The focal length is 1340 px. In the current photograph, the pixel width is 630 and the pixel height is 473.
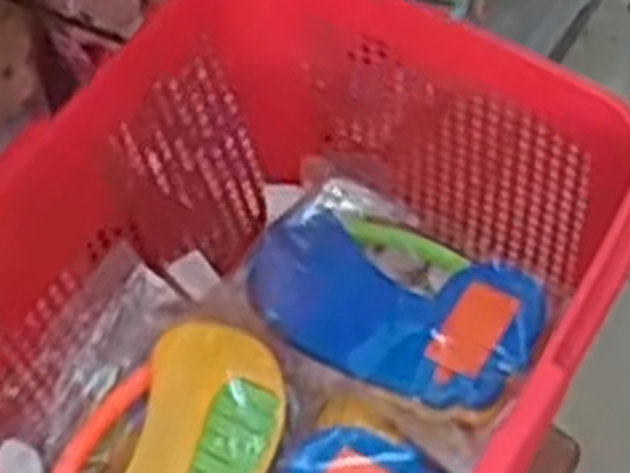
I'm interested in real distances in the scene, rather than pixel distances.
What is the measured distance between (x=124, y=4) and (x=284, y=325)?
376mm

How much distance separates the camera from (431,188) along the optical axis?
0.803 m

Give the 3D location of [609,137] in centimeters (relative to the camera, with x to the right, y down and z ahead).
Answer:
(14.4, -4.9, 65.1)

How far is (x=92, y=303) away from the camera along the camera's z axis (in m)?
0.769

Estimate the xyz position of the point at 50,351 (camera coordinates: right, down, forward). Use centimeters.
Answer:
(-14.3, 6.4, 76.0)

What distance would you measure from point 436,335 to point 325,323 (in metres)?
0.063

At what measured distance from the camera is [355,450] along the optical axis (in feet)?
2.384

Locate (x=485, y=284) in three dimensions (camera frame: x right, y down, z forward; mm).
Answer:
(98, 28, 767)

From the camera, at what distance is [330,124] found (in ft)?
2.649

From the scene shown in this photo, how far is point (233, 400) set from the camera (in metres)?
0.738

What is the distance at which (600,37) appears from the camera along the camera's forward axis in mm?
1781

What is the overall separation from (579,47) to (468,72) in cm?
111.3

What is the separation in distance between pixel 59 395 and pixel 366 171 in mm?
227

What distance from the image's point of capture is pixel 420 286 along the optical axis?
812mm

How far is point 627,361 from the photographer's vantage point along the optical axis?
1.509m

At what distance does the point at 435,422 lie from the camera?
739 millimetres
